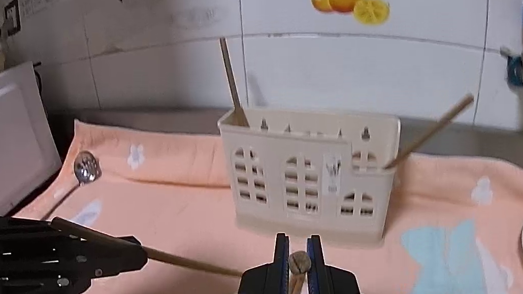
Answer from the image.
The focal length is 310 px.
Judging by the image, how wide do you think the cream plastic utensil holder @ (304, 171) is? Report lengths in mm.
185 mm
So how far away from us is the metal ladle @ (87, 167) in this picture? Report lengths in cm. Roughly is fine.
50 cm
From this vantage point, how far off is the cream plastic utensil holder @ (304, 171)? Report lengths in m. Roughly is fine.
0.32 m
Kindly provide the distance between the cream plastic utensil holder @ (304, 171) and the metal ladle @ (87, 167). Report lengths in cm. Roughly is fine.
44 cm
